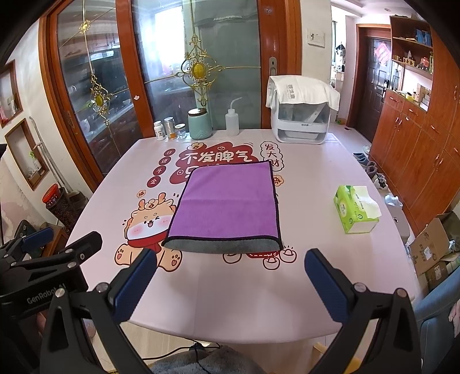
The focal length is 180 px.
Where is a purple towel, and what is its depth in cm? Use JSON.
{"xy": [227, 204], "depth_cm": 50.4}
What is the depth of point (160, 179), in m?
0.620
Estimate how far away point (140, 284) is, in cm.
8.5
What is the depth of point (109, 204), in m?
0.548
